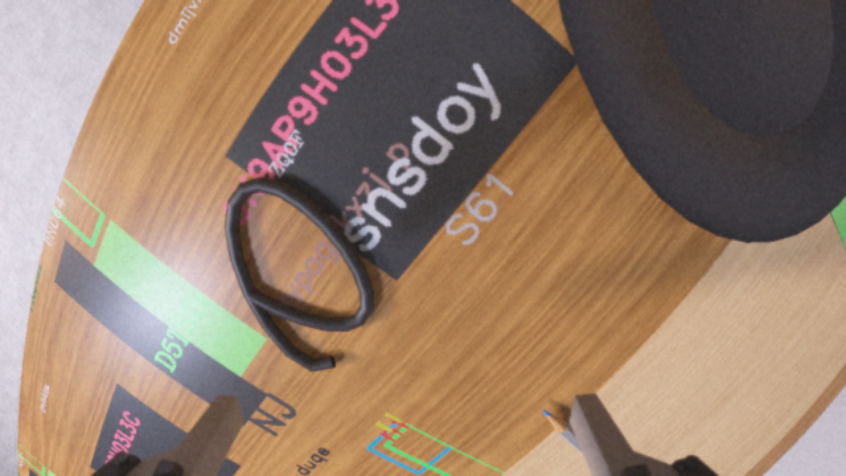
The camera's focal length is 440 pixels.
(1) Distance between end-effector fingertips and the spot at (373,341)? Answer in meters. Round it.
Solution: 0.07 m.
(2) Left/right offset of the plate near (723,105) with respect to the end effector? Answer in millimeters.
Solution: 138 mm to the right.
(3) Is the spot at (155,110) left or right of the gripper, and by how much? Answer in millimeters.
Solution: 108 mm to the left.
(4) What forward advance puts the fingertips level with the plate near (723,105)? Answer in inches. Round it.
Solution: 3 in.
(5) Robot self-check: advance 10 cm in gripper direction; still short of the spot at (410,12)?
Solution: No.
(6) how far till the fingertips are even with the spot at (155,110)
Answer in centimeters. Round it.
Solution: 6 cm.
